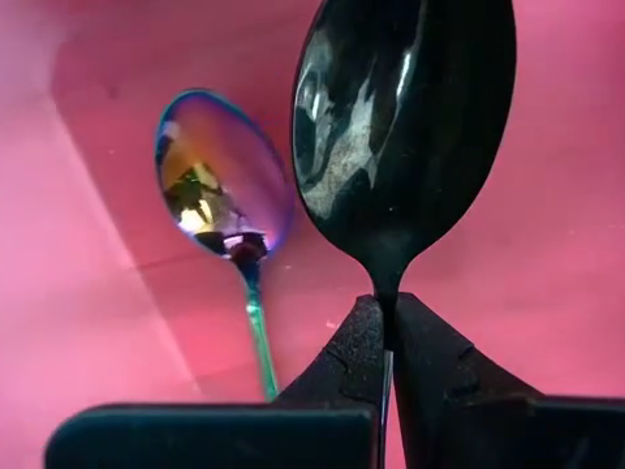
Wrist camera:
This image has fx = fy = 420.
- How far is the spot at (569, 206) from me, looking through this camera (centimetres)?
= 12.5
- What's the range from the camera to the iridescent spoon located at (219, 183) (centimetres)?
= 10.8
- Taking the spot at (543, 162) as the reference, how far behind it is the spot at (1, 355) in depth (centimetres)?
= 2.6
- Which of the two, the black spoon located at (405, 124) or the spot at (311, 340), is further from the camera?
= spot at (311, 340)
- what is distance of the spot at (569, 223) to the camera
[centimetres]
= 12.6
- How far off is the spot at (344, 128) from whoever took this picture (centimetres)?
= 9.0
